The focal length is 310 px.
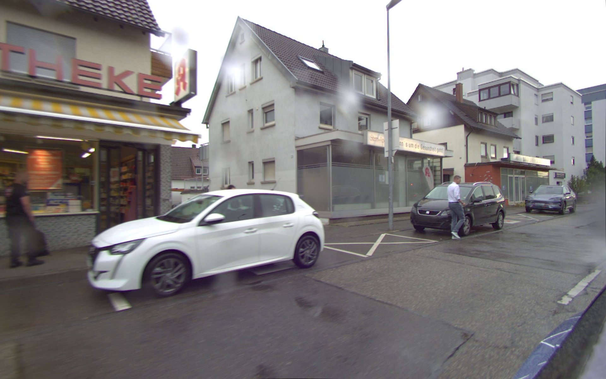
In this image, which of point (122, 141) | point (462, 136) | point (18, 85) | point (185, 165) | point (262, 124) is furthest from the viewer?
point (185, 165)

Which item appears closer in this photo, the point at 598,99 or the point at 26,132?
the point at 26,132

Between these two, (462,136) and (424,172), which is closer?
(424,172)

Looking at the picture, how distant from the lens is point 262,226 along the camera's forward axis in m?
5.27

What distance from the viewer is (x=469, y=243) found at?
8514 mm

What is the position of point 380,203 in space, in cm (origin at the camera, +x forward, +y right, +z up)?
(1445, 375, -77)

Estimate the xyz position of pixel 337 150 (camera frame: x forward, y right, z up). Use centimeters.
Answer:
(1510, 184, 165)

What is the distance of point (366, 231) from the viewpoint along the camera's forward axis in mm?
10146

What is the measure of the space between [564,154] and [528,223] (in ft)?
122

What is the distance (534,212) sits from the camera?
58.7 feet

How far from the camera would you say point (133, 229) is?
4.38 m

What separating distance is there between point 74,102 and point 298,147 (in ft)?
28.1

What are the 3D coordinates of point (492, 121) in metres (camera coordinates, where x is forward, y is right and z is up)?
(28.11, 17.40, 5.58)

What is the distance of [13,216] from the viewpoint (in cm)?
554

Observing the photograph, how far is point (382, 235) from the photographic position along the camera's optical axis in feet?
31.9

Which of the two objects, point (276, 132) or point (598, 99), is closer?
point (276, 132)

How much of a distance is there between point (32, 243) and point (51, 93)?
2887 mm

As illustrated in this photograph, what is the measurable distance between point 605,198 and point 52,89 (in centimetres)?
4475

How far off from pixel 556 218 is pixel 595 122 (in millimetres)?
66184

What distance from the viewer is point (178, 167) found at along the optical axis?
42769 millimetres

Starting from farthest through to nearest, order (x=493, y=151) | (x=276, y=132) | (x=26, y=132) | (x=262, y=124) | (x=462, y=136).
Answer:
(x=493, y=151) > (x=462, y=136) > (x=262, y=124) > (x=276, y=132) > (x=26, y=132)

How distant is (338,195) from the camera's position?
41.1 ft

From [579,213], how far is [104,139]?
77.1 feet
